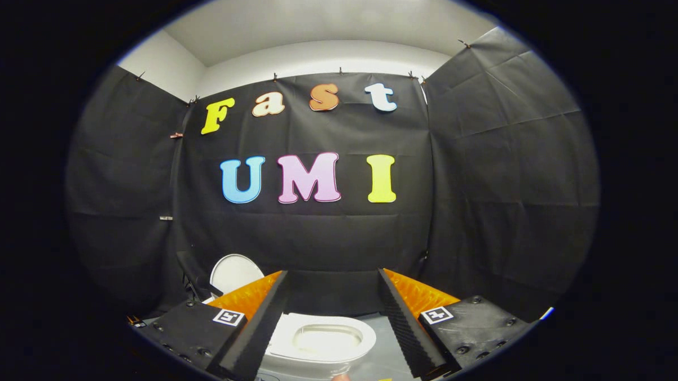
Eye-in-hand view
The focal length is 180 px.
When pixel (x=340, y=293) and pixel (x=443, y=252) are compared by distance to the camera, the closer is pixel (x=443, y=252).
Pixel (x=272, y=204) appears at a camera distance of one hundred four centimetres.
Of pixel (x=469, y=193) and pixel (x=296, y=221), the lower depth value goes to pixel (x=469, y=193).
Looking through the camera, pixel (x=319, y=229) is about one hundred two centimetres away.
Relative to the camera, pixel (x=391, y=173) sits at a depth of one hundred three centimetres.
